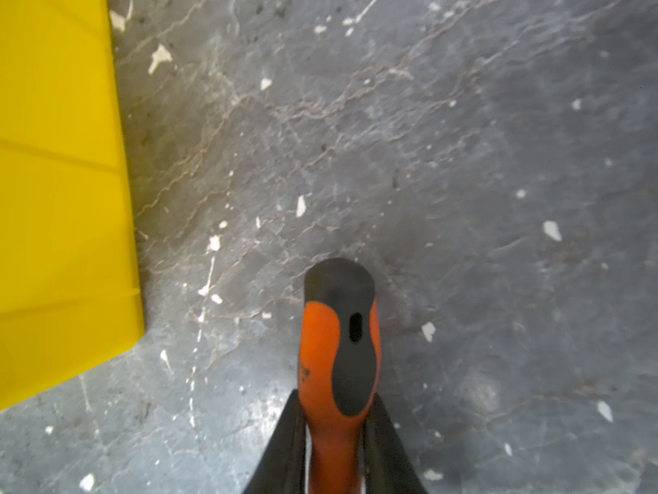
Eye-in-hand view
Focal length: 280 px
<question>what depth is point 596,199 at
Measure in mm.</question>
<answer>Around 85 millimetres.</answer>
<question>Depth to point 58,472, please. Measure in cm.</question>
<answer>Maybe 12.9 centimetres.</answer>
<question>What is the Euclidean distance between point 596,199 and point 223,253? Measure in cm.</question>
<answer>Estimated: 13.1 centimetres.</answer>
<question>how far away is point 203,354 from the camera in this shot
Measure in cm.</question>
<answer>Approximately 11.3 centimetres.</answer>
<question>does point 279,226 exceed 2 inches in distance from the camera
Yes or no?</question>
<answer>yes</answer>
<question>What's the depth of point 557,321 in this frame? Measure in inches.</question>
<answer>Roughly 3.5 inches from the viewpoint.</answer>
